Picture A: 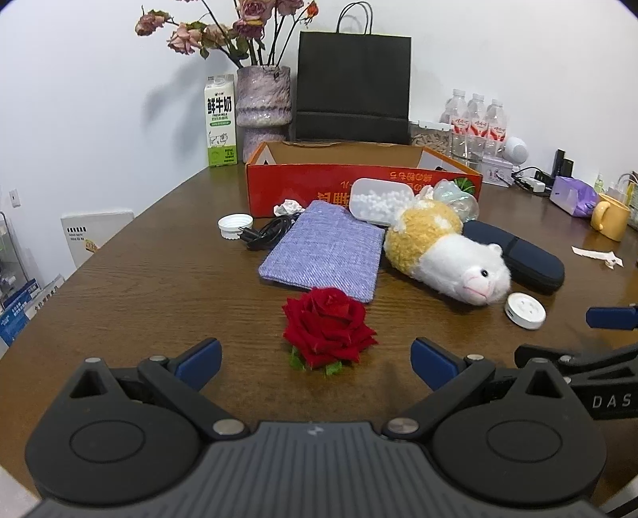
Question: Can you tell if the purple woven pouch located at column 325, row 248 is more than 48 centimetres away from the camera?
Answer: No.

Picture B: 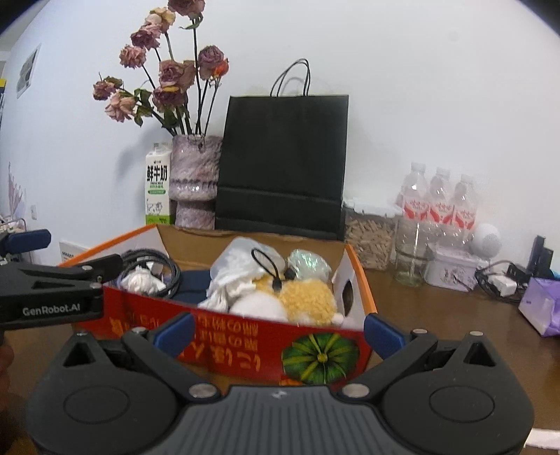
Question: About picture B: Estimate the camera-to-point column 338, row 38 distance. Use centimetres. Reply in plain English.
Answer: Point column 338, row 38 is at a depth of 45.0 centimetres.

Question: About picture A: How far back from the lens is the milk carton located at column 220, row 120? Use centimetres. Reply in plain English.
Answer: The camera is separated from the milk carton located at column 220, row 120 by 62.9 centimetres.

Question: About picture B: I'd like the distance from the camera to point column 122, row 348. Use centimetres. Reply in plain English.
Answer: The estimated depth of point column 122, row 348 from the camera is 7.4 centimetres.

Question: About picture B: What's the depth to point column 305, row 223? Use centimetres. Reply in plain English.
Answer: Relative to the camera, point column 305, row 223 sits at a depth of 49.3 centimetres.

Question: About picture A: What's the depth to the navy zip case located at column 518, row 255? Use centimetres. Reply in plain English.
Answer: The navy zip case located at column 518, row 255 is at a depth of 26.2 centimetres.

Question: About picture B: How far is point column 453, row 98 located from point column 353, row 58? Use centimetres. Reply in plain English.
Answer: The segment joining point column 453, row 98 and point column 353, row 58 has a length of 25.2 centimetres.

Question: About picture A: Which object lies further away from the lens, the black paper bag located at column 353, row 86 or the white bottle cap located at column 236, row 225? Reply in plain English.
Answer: Looking at the black paper bag located at column 353, row 86 and the white bottle cap located at column 236, row 225, the one further back is the black paper bag.

